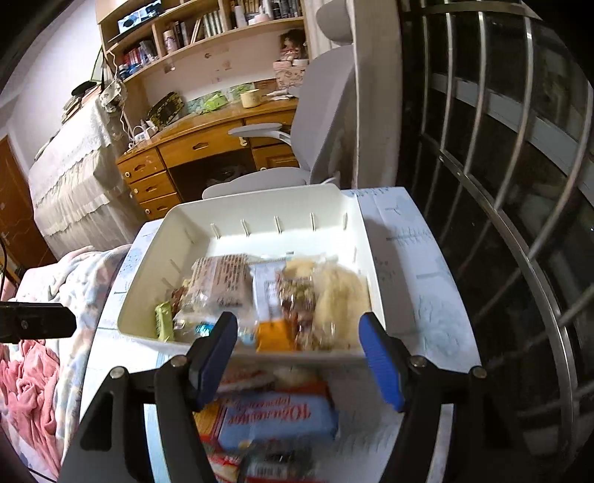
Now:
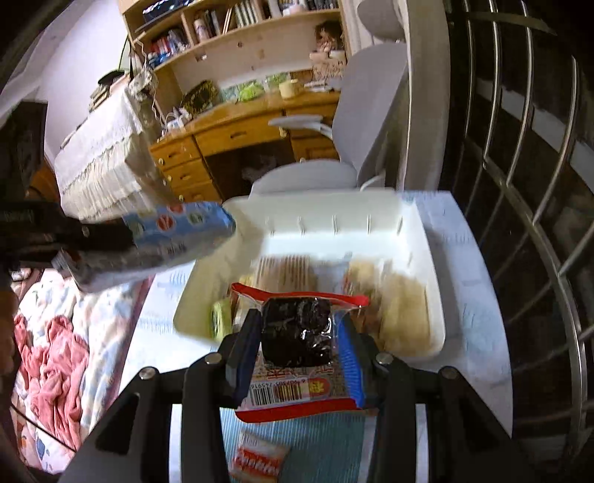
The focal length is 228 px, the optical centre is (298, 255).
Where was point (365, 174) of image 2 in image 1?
[317, 175]
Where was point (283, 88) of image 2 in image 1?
[244, 97]
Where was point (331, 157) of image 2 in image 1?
[291, 165]
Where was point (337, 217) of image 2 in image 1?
[279, 216]
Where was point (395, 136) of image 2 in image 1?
[346, 136]
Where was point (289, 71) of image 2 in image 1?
[253, 81]
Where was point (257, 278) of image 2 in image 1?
[194, 279]
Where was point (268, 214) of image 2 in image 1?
[212, 217]
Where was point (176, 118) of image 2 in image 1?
[143, 131]
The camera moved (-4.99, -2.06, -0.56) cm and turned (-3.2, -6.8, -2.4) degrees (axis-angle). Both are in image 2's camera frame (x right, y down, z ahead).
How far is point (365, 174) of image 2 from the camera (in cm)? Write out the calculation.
In image 1: (317, 175)
Lens distortion: too large to triangulate
Depth by eye ≈ 55.5 cm
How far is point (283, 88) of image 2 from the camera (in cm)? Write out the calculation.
In image 1: (244, 97)
Lens distortion: too large to triangulate
Depth by eye ≈ 85.8 cm
